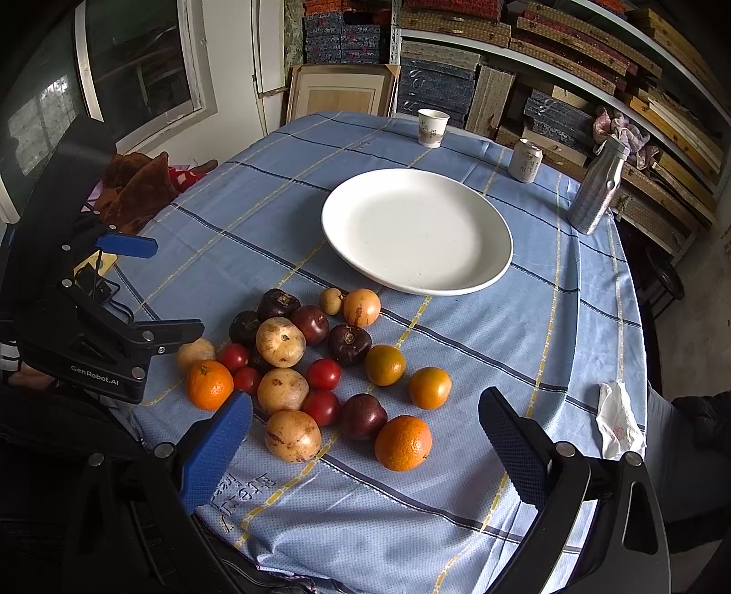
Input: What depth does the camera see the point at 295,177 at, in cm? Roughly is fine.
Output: 47 cm
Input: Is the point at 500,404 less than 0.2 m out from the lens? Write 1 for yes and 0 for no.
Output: 1
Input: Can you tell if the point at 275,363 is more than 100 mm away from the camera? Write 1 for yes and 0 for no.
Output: 1
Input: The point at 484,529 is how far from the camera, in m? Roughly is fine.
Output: 0.17 m
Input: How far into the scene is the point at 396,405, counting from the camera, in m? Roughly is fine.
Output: 0.25 m
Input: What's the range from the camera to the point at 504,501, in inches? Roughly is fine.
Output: 7 in
